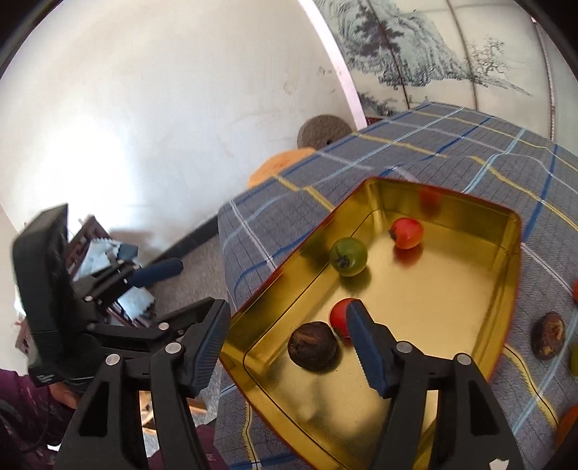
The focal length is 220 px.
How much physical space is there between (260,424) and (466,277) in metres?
0.22

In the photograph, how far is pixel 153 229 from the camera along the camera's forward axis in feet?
4.95

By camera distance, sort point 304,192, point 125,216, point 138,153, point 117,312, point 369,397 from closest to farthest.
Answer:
point 369,397 < point 304,192 < point 117,312 < point 138,153 < point 125,216

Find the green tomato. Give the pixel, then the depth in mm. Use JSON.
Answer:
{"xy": [348, 256], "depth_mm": 188}

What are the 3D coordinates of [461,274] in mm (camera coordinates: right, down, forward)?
(156, 25, 155)

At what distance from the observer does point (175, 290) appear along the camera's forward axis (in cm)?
143.0

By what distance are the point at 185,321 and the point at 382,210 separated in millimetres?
234

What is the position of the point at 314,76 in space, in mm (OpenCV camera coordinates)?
(198, -1263, 1296)

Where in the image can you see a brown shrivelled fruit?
(550, 334)

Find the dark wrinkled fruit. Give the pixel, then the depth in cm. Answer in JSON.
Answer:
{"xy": [313, 346], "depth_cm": 14.9}

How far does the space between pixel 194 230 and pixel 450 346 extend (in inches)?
68.73

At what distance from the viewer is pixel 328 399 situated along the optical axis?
0.14 m

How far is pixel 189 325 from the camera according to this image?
137mm

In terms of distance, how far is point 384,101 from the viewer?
119.2 cm

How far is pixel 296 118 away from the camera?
144.7cm

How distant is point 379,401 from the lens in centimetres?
12.1

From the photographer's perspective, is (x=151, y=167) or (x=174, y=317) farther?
(x=151, y=167)

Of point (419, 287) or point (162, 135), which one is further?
point (162, 135)

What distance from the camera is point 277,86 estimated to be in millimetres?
1272

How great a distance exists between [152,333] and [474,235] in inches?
11.29
